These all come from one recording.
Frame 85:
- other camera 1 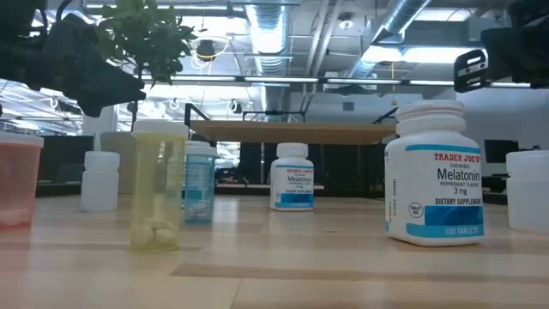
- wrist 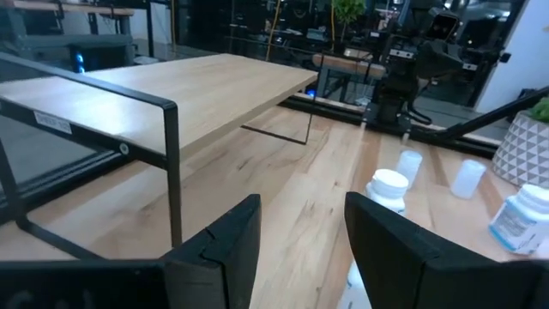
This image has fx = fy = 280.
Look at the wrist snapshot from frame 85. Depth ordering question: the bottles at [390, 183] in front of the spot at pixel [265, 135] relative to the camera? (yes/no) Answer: Yes
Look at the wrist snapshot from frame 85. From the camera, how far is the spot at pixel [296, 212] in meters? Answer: 0.379
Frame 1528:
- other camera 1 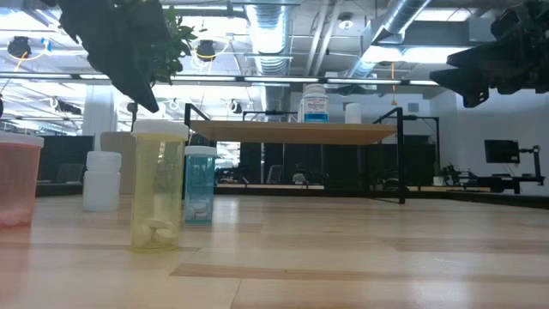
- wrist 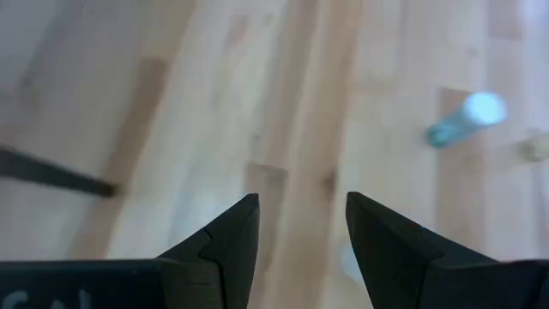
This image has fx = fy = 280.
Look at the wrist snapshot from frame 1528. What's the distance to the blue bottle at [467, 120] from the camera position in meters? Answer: 0.207
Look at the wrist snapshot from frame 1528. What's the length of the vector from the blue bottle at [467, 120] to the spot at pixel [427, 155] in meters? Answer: 0.056
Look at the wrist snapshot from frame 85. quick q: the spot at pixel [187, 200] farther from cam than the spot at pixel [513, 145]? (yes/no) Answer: No
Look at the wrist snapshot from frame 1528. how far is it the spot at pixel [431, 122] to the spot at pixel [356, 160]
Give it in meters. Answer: 0.086
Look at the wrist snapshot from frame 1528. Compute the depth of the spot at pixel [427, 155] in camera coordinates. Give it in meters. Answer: 0.256
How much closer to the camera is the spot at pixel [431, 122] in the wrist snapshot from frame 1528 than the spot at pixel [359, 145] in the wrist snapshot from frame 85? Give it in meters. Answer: 0.348
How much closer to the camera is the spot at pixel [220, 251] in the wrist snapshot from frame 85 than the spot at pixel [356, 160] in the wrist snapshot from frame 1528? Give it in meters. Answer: 0.190
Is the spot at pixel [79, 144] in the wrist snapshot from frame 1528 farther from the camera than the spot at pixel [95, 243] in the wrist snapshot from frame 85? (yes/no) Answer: No
